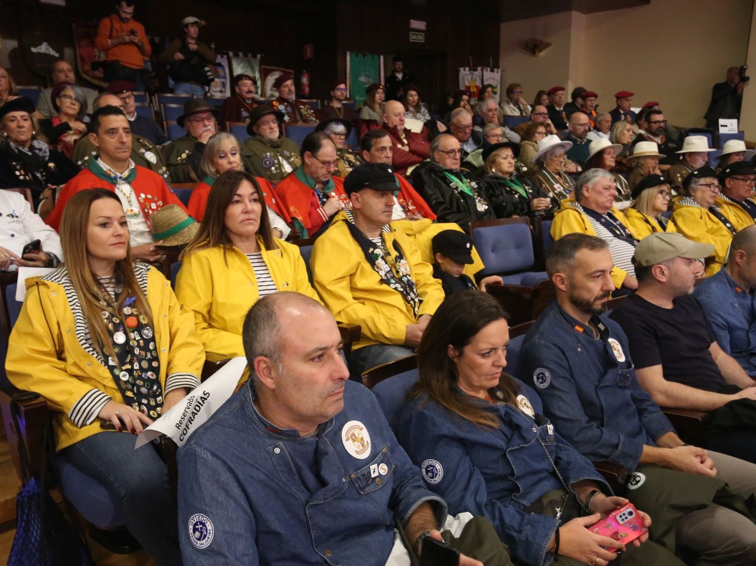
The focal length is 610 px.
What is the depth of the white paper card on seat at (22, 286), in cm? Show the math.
Endpoints: (17, 270), (53, 270)
Actual size ≈ 10.4 cm
Size in pixels = 53 - 17 = 36 px
Depth = focal length · actual size / size in pixels = 610 · 10.4 / 36 = 176.2 cm
